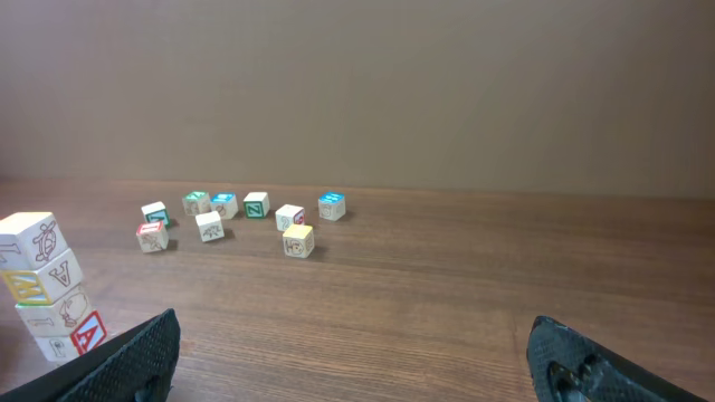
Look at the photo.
(1) The top cube at (34, 243) on the left side of the tool?
Solution: Yep.
(2) What's the distance between the gripper's fingertips and the wooden cube at (298, 241) in centimeters?
Solution: 36.3 cm.
(3) Say the depth of the top cube at (34, 243). Answer in centimeters.
Solution: 24.7 cm.
